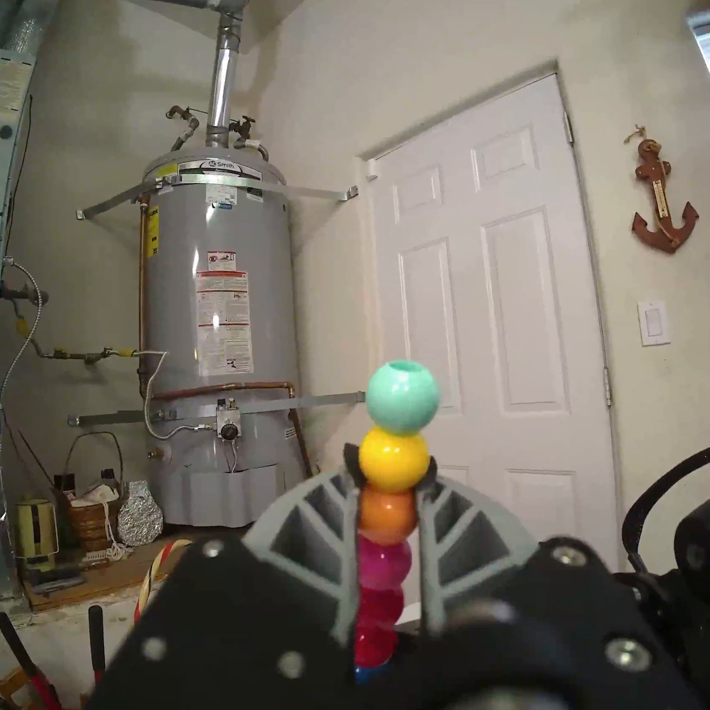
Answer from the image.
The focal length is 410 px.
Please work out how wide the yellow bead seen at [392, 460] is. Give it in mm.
16
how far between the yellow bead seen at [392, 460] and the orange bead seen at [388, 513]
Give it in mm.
16
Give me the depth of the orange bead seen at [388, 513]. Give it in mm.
99
